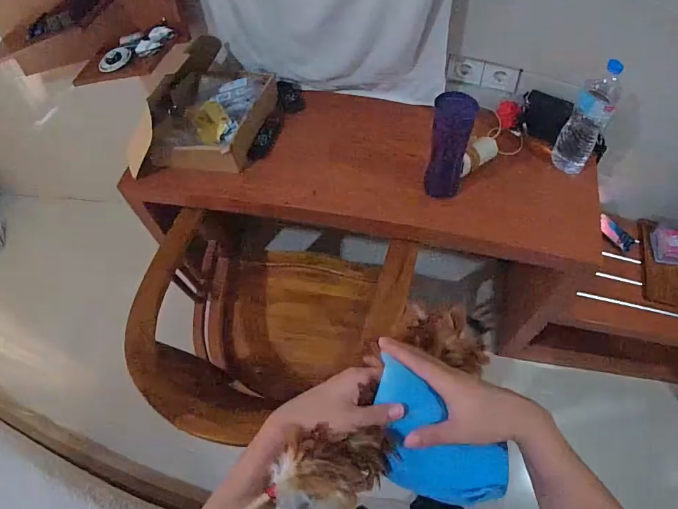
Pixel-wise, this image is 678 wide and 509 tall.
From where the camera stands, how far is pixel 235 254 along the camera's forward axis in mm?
1190

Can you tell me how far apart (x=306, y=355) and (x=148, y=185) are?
1.969 feet

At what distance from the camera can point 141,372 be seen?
706 mm

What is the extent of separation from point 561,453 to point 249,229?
1.037 metres

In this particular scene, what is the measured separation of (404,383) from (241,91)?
2.716 ft

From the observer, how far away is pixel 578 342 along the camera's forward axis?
107.5 cm

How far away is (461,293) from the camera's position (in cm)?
142.7

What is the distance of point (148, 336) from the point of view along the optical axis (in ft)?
2.514

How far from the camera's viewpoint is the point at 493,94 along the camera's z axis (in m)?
0.923

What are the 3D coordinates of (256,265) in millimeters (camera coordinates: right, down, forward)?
(-230, 27, 1187)

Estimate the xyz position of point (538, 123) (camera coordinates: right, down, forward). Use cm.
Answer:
(45.7, -32.7, 91.5)

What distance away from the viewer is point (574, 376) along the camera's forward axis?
125.3cm

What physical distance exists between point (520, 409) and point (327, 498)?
0.204 m

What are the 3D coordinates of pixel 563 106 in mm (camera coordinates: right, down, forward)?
(508, -369, 877)

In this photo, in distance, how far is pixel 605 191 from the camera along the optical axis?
107.9 cm

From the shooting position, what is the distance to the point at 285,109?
3.339ft
